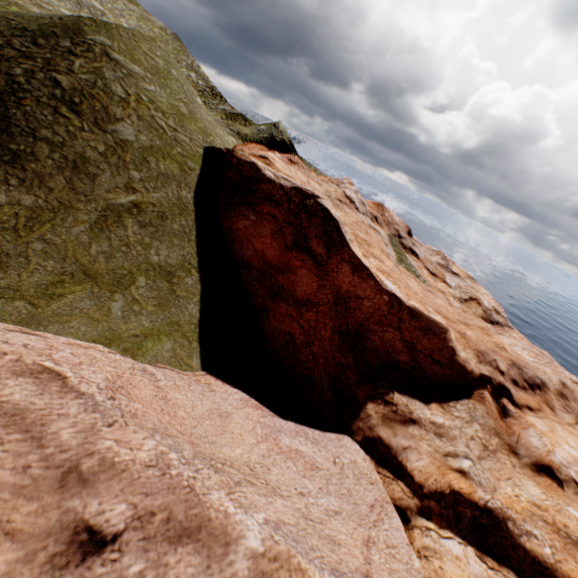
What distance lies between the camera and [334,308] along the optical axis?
19.6 m

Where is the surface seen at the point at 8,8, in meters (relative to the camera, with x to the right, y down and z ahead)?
(-22.85, -22.92, 25.95)

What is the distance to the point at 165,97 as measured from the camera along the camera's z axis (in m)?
21.6

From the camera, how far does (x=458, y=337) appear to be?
23497 millimetres

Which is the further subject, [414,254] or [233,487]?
[414,254]

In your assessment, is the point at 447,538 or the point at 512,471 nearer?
the point at 447,538

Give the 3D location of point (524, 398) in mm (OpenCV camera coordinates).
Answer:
(18098, 8385, 24074)

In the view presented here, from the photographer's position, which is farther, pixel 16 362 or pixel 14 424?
pixel 16 362

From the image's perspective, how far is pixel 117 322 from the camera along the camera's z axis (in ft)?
49.7

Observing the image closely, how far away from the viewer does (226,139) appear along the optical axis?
27278mm

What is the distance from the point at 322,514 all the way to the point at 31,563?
864 cm

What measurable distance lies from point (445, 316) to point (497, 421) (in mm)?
8547

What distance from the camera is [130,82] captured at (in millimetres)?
19789

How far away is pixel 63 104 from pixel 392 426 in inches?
1014

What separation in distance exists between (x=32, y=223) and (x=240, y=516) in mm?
14966

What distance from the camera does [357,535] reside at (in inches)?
470

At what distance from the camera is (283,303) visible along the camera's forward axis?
818 inches

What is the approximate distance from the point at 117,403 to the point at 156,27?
6250 centimetres

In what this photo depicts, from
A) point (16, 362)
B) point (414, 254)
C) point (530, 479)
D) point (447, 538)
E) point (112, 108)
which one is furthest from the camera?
point (414, 254)

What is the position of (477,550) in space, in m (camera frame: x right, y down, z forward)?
(9.16, 12.67, 15.38)

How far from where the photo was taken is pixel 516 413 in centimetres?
2301

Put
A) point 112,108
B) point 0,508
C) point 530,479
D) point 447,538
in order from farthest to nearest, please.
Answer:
point 530,479 > point 112,108 > point 447,538 > point 0,508

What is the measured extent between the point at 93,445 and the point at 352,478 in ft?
36.9
